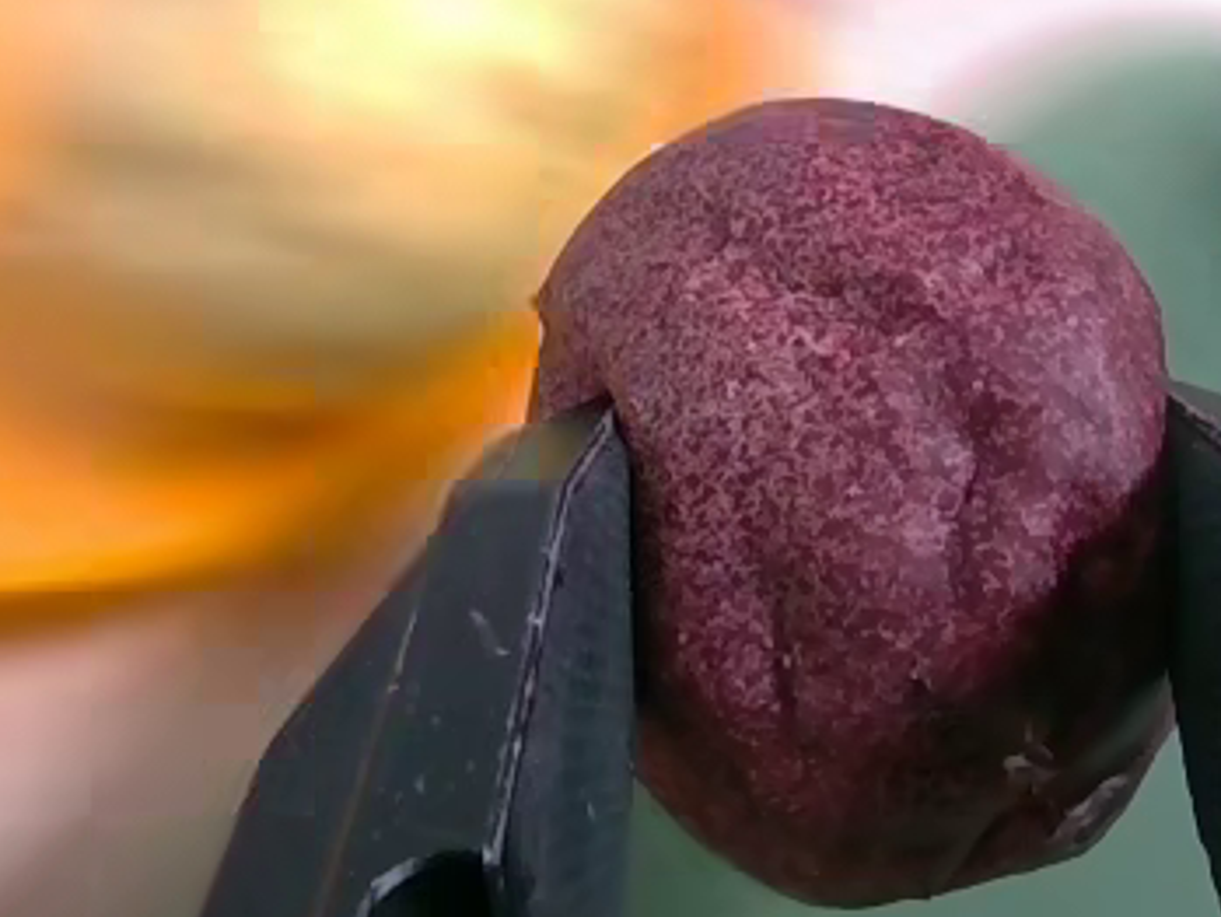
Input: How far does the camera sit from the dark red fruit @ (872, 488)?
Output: The depth is 8.9 centimeters.
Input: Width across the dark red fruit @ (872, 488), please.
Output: About 3.8 centimeters across.
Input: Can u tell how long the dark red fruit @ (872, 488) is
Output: Maybe 6.0 centimeters.
